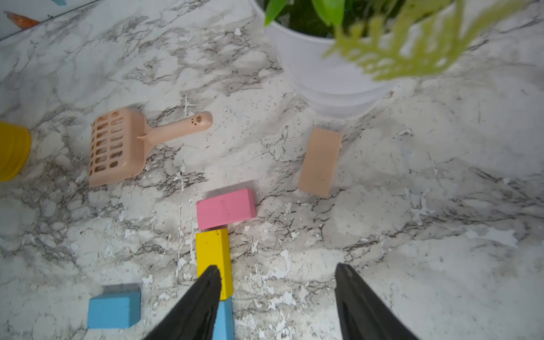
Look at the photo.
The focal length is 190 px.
Which lateral side of the fingertips, as seen in the photo, is the yellow rectangular block at x=212, y=241 on?
Answer:
Left
What lateral direction in this image must the pink block at x=229, y=208 travel to become aligned with the gripper?
Answer:
Right
Which horizontal direction does the pink block at x=229, y=208 take toward the light blue rectangular block at x=114, y=309 in this image, right or left?
Answer:
Left
Quick check: if the gripper pushes 5 inches straight ahead, do the fingertips go beyond the light blue rectangular block at x=114, y=309? Answer yes or no.
Answer:
Yes
